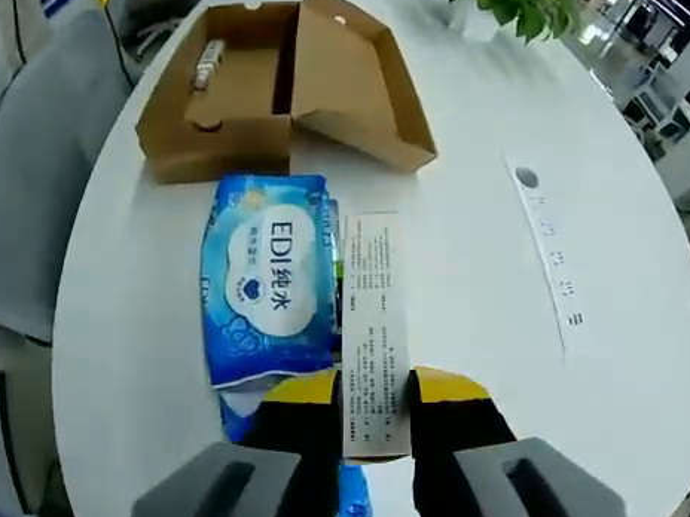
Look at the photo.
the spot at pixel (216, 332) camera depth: 22.8 cm
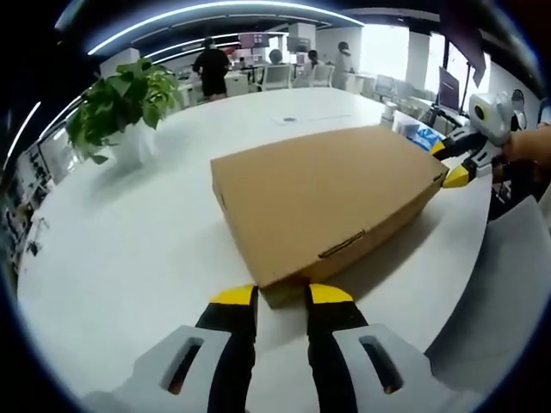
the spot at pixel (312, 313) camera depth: 7.2 cm
